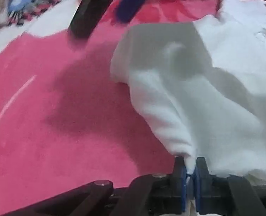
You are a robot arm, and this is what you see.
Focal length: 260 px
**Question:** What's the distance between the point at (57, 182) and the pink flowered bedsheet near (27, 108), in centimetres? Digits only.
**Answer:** 7.6

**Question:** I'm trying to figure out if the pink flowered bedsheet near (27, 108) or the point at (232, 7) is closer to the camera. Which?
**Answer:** pink flowered bedsheet near (27, 108)

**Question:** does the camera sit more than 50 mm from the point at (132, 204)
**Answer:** Yep.

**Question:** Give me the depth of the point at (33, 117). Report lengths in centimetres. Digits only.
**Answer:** 21.3

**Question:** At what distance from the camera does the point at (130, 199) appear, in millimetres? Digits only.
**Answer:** 84

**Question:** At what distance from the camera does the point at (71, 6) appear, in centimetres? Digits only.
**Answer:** 32.8

